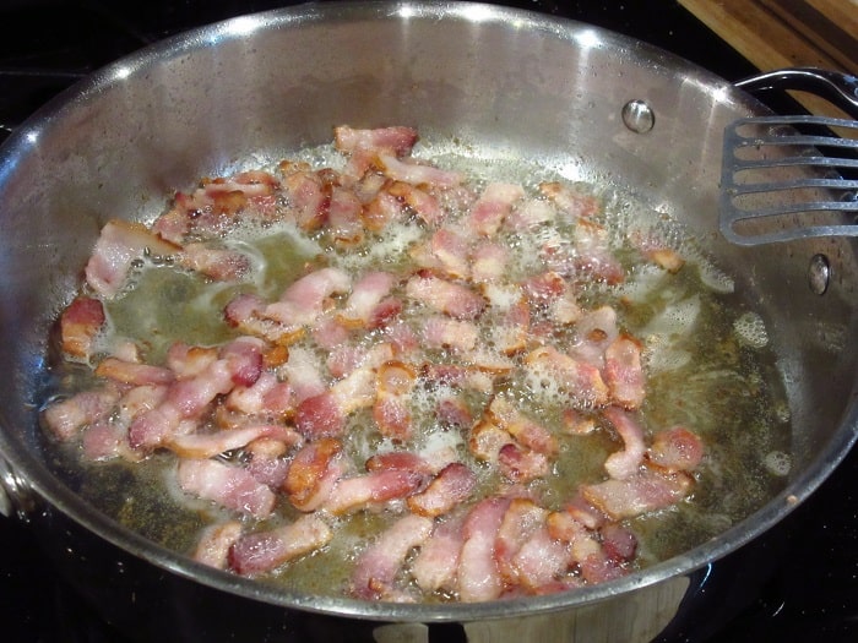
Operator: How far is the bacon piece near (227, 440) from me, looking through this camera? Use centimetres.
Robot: Roughly 54.2 centimetres.
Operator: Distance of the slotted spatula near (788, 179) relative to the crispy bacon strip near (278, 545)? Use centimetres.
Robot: Roughly 25.0 centimetres.
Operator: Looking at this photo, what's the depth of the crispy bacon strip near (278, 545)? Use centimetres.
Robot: Roughly 51.2 centimetres.
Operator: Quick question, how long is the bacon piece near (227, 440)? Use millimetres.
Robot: Roughly 49 millimetres.
